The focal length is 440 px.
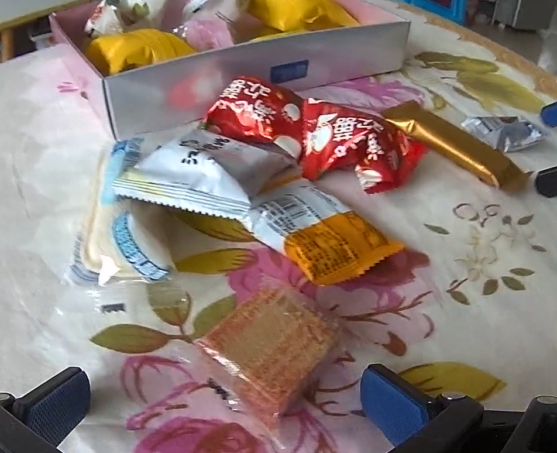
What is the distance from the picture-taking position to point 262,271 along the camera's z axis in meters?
0.190

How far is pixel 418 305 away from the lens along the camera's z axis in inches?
7.14

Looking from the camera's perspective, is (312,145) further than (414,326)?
Yes

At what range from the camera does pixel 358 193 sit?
0.233 metres

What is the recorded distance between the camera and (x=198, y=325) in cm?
16.8

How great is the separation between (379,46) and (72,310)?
293 mm

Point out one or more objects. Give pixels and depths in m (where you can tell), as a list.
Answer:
- red pack (315,130): 0.243 m
- pink box (256,62): 0.270 m
- gold bar (449,141): 0.260 m
- clear-wrapped wafer (267,346)
- white pouch (202,172): 0.187 m
- orange-ended pack (319,234): 0.189 m

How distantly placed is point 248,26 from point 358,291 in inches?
11.71

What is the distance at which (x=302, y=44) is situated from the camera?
282 millimetres

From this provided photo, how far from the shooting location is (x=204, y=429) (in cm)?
13.5

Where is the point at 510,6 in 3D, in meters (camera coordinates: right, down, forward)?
(1.165, -1.096, 1.739)

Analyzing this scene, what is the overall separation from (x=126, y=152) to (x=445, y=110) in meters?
0.239

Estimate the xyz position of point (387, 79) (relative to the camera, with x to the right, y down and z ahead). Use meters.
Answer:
(0.092, -0.123, 0.343)

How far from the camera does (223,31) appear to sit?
1.037 feet

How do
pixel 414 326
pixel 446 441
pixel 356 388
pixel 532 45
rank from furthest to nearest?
pixel 532 45 → pixel 414 326 → pixel 356 388 → pixel 446 441

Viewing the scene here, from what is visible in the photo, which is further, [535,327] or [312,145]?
[312,145]

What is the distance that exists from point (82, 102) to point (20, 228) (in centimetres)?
13.4

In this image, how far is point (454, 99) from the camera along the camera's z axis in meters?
0.337
